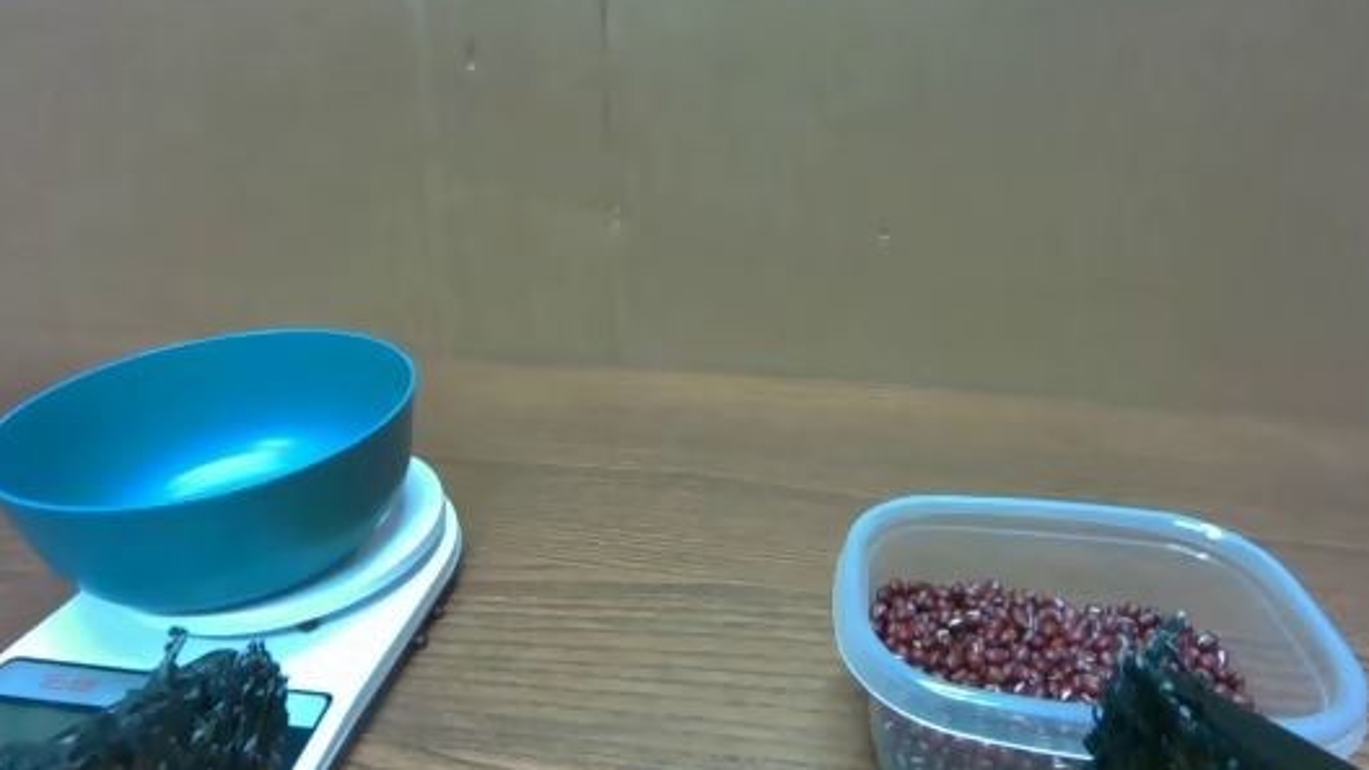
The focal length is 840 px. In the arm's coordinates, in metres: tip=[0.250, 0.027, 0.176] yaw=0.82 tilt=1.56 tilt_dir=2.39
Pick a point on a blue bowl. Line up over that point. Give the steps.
Blue bowl: pixel (193, 473)
Going straight down, the gripper lands: below the image
Error right in the image ≈ -0.251 m
Error up in the image ≈ 0.282 m
Image right, in the arm's axes = (cos(yaw), sin(yaw)) = (cos(0.82), sin(0.82)) = (0.682, 0.731)
Image up, in the arm's axes = (-sin(yaw), cos(yaw)) = (-0.731, 0.682)
Move = error right × image right + error up × image up = -0.251 × (0.682, 0.731) + 0.282 × (-0.731, 0.682) = (-0.377, 0.009) m
Target = tip + move = (0.250, 0.027) + (-0.377, 0.009) = (-0.127, 0.036) m
Distance to move = √((-0.377)² + 0.009²) = 0.377 m
Lined up to begin with (within 0.02 m)? 0.377 ≥ 0.02, so no
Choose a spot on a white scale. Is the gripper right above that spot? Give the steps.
White scale: pixel (335, 628)
Going straight down, the gripper lands: below the image
Error right in the image ≈ -0.149 m
Error up in the image ≈ 0.198 m
Image right, in the arm's axes = (cos(yaw), sin(yaw)) = (cos(0.82), sin(0.82)) = (0.682, 0.731)
Image up, in the arm's axes = (-sin(yaw), cos(yaw)) = (-0.731, 0.682)
Move = error right × image right + error up × image up = -0.149 × (0.682, 0.731) + 0.198 × (-0.731, 0.682) = (-0.246, 0.026) m
Target = tip + move = (0.250, 0.027) + (-0.246, 0.026) = (0.004, 0.053) m
Distance to move = √((-0.246)² + 0.026²) = 0.247 m
Lined up (within 0.02 m)? 0.247 ≥ 0.02, so no
